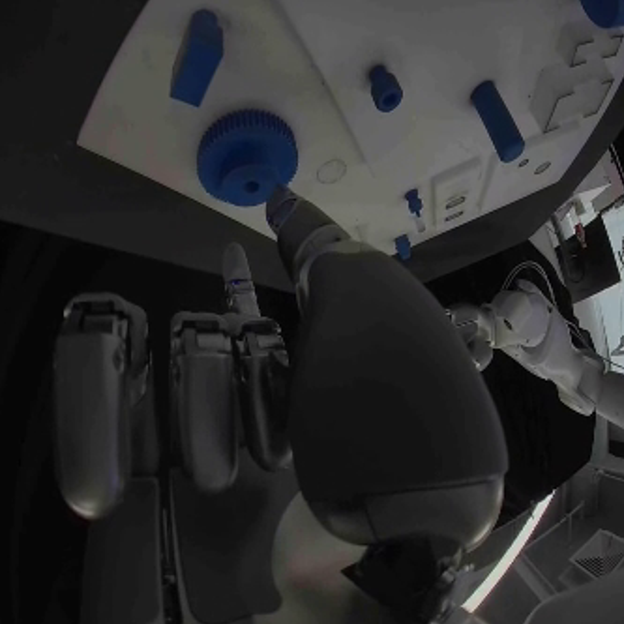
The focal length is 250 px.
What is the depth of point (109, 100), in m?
0.087
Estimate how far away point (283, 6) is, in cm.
6.7
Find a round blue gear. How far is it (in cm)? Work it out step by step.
Pixel: (248, 152)
Edges: (247, 111), (247, 205)
Size in the image = 205 - 111 = 94 px
Physical size ~ 4.8 cm
Depth = focal length * physical size / size in the image = 250 * 4.8 / 94 = 12.8 cm
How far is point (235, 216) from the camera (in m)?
0.204
